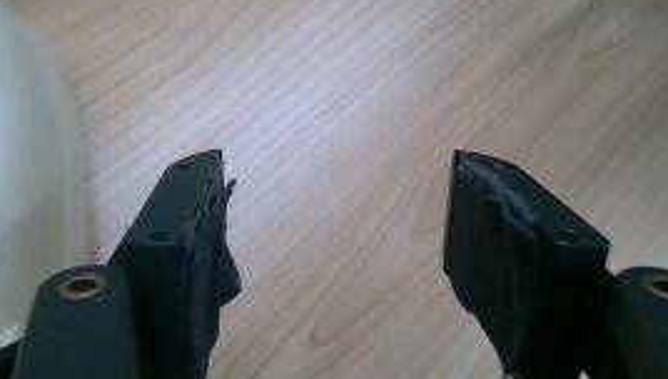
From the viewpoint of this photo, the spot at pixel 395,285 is 19.9 cm away.
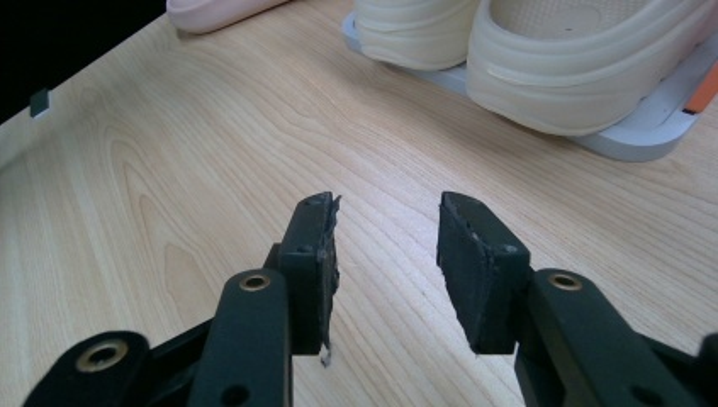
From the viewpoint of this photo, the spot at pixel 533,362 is 6.9 cm away.
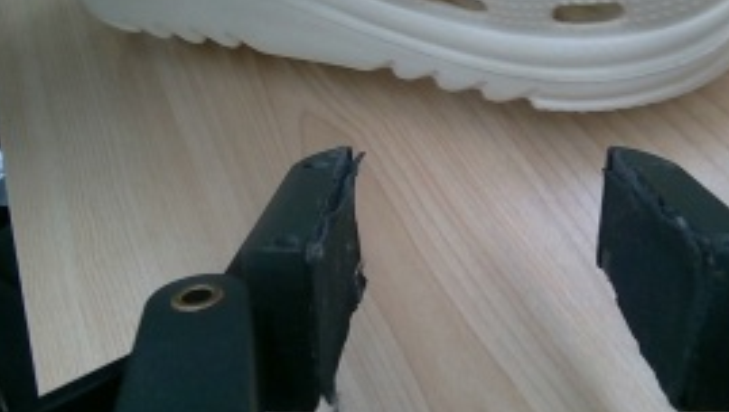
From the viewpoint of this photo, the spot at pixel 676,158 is 16.7 cm away.
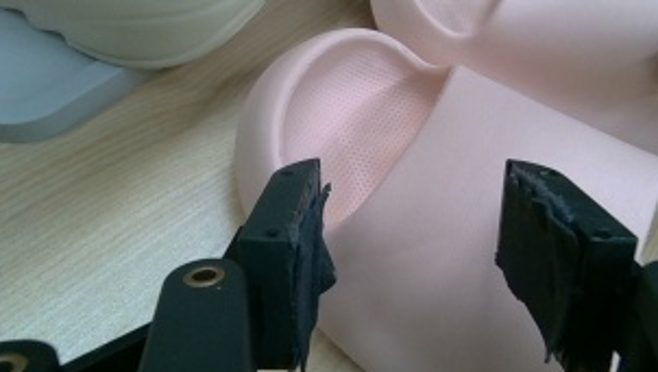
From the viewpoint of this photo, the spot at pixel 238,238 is 7.7 cm away.
